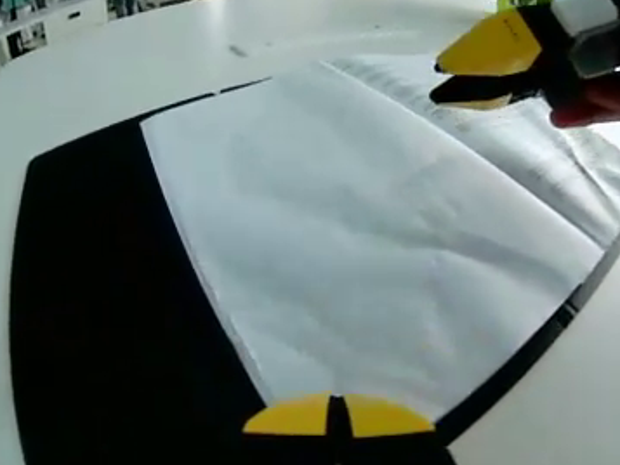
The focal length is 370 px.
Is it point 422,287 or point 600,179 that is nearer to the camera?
point 422,287

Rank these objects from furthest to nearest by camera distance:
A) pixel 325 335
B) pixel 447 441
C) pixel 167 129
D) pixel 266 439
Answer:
pixel 167 129, pixel 325 335, pixel 447 441, pixel 266 439

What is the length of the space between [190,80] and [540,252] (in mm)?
350

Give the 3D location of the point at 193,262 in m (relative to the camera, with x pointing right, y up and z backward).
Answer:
(-0.057, -0.015, -0.171)

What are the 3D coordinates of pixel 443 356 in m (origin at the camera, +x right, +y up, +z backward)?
(0.052, -0.049, -0.132)

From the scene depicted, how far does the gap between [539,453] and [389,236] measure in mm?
123

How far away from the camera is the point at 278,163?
0.737 ft

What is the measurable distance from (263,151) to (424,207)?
110mm

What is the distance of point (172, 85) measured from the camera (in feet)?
1.104

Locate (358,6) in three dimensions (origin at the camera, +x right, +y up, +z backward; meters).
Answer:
(0.097, 0.487, -0.674)

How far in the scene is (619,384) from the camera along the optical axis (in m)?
0.114

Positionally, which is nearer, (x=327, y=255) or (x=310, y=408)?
(x=310, y=408)

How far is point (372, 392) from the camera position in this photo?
12.4cm

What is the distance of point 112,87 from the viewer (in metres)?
0.351

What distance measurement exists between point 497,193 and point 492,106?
0.171 ft

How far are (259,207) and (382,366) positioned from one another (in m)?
0.108

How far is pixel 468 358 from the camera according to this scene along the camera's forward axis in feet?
0.428

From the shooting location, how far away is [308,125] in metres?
0.257

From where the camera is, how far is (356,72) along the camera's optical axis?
0.324 metres

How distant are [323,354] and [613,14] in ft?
0.670

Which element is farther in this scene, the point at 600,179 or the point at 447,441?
the point at 600,179

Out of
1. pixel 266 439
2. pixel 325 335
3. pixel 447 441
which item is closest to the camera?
pixel 266 439

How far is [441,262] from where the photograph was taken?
0.164 metres
